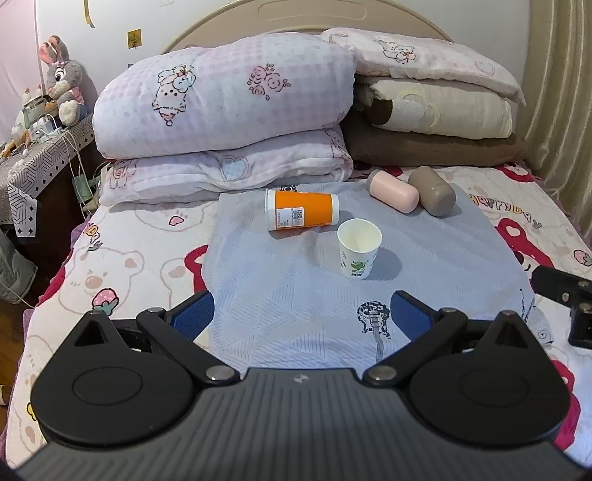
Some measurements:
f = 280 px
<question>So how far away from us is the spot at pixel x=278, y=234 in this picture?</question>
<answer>It's 20.6 in away.</answer>
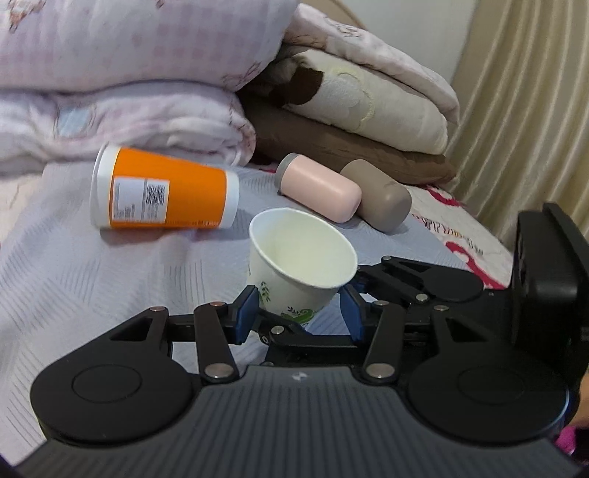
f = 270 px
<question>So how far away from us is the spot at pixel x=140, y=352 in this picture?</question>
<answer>It's 2.4 in away.</answer>
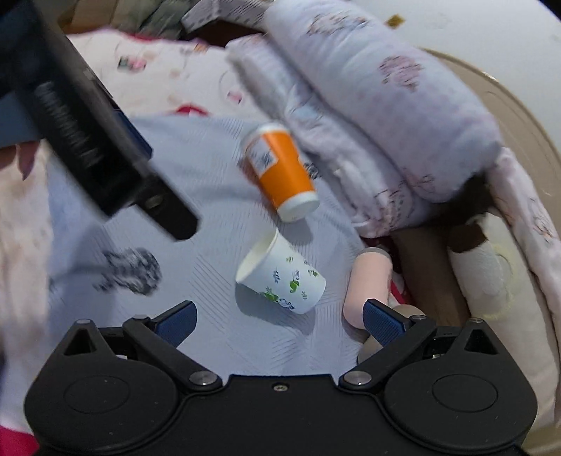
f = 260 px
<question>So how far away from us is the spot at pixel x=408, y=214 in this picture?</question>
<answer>It's 17.8 in away.</answer>
